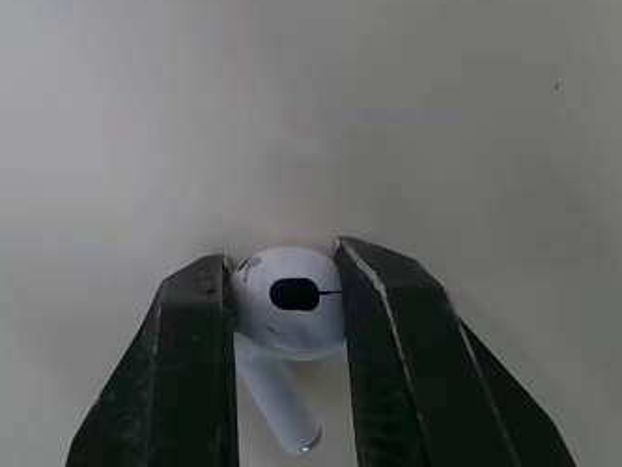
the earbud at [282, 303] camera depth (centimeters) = 9
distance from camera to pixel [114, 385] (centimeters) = 7
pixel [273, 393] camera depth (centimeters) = 10
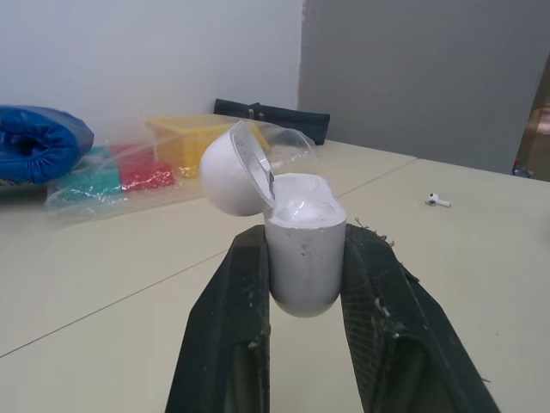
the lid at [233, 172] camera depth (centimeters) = 8
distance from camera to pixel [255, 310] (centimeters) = 6
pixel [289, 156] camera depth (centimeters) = 59
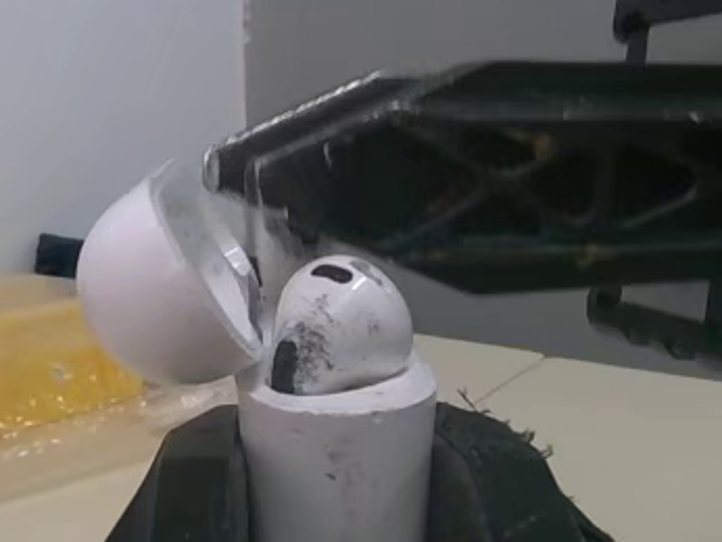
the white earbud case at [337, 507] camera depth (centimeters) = 7
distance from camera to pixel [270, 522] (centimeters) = 8
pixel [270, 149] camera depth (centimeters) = 9
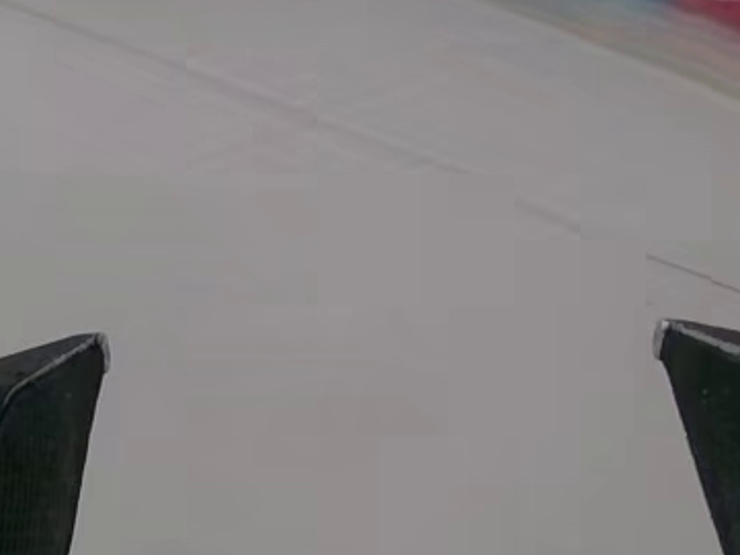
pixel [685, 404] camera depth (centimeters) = 10
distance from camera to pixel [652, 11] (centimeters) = 42
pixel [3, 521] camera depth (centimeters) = 7
